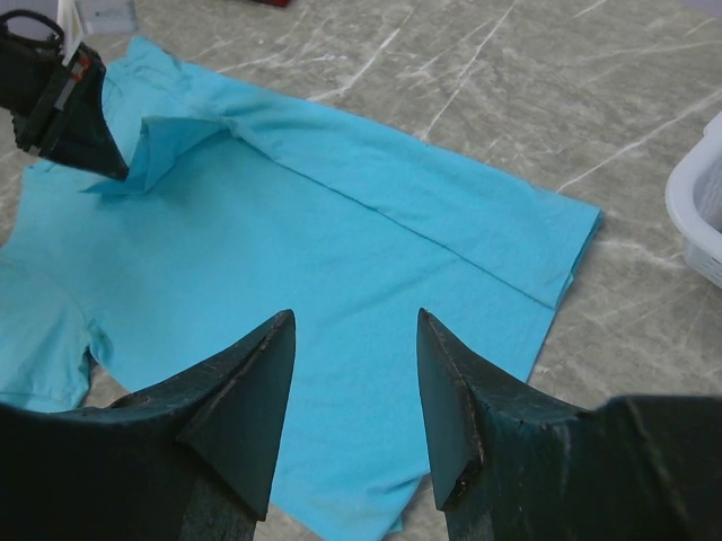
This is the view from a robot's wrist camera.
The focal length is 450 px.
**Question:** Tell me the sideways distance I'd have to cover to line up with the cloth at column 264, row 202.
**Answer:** Maybe 105 mm left.

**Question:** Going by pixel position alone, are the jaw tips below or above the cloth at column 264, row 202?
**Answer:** In the photo, the jaw tips are below the cloth at column 264, row 202.

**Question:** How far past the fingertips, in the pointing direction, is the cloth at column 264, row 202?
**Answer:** Roughly 262 mm.

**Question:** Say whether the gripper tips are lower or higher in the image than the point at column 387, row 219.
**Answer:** The gripper tips are lower in the image.

